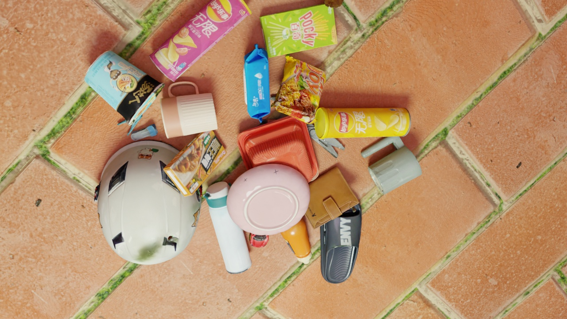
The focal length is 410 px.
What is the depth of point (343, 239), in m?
0.999
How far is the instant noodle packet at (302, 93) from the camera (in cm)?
88.1
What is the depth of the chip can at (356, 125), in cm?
93.4
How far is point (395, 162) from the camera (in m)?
0.956
